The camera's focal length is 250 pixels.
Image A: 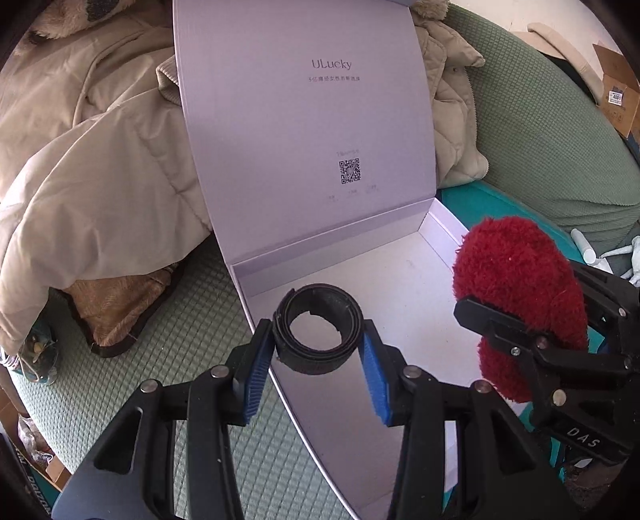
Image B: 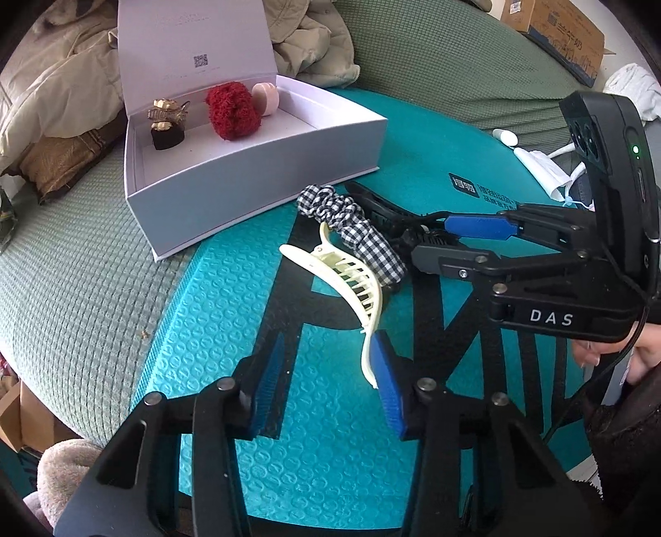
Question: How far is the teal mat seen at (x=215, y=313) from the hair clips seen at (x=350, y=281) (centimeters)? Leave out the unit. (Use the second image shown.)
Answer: 8.7

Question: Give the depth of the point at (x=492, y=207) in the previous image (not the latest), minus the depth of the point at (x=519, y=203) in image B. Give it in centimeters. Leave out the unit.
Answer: 5.3

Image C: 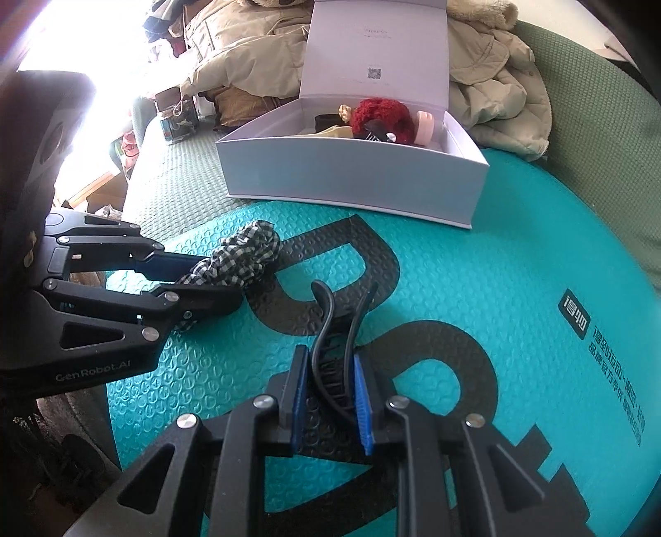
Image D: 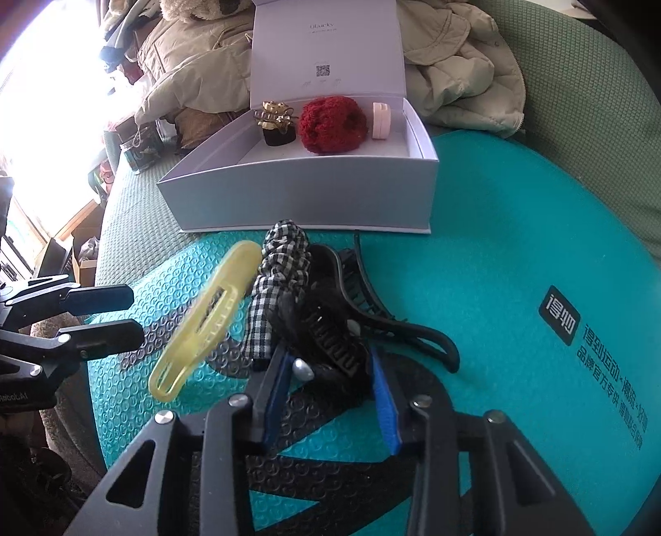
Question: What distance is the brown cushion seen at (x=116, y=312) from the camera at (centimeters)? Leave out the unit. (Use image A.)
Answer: 17.5

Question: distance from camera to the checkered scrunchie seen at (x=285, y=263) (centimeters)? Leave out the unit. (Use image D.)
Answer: 14.1

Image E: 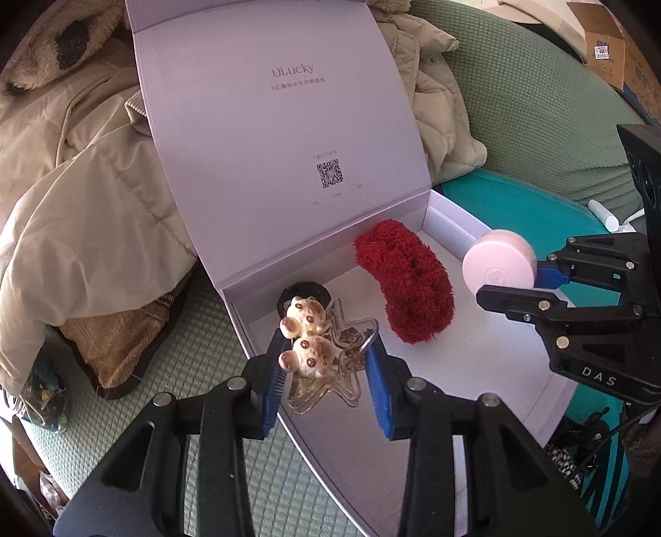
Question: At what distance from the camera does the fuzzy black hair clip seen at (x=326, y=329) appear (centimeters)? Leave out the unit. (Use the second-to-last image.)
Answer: 12.0

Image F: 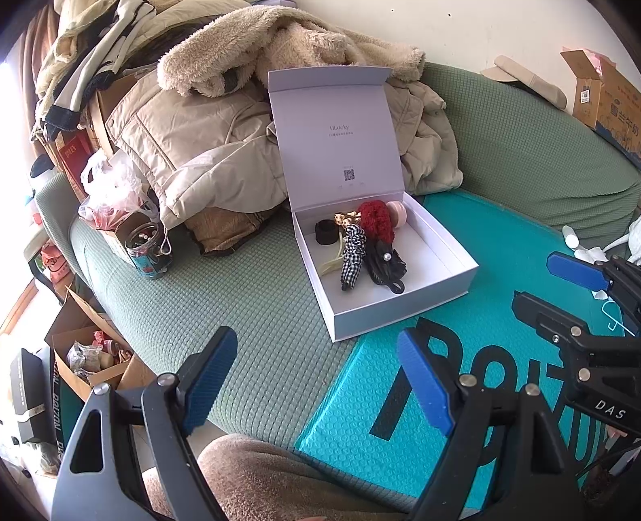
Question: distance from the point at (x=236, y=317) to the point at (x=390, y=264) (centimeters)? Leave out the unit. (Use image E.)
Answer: 11.5

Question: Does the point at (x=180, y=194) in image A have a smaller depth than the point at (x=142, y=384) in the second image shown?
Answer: Nope

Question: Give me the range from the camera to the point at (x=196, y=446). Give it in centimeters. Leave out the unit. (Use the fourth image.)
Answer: 6.3

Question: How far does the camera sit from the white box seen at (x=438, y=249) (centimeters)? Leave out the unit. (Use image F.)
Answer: 39.8

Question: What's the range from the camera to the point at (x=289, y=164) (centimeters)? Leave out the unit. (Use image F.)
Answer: 40.5

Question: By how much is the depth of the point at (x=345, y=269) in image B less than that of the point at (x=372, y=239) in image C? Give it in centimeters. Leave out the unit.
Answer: 2.6

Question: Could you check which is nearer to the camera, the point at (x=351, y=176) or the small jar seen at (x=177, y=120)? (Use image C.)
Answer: point at (x=351, y=176)

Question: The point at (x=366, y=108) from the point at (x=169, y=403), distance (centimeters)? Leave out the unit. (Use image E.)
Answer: 23.7

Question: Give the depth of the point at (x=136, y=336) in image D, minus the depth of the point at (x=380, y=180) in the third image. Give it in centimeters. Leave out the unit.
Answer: -7.1

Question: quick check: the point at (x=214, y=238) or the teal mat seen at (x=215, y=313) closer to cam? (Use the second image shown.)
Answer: teal mat seen at (x=215, y=313)

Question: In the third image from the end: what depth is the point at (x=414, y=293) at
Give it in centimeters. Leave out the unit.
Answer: 15.3

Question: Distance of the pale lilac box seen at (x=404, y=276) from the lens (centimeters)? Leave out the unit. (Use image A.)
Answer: 24.9

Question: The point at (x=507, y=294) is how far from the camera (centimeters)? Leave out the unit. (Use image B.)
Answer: 9.0

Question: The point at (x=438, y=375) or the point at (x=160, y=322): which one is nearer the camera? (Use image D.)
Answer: point at (x=438, y=375)

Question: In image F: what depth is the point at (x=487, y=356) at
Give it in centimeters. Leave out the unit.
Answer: 27.4

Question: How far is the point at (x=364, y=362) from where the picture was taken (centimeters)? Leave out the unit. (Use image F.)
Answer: 28.8

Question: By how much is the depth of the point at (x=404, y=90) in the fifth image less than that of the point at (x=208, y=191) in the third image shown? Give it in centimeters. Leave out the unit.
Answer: 4.6

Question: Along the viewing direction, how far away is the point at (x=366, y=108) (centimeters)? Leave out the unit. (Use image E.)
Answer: 18.7

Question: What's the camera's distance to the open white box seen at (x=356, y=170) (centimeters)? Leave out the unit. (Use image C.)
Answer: 17.7

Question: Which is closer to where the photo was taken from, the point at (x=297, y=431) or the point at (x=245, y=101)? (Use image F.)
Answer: point at (x=297, y=431)

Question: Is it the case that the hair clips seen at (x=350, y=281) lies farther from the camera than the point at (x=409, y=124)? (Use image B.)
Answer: Nope

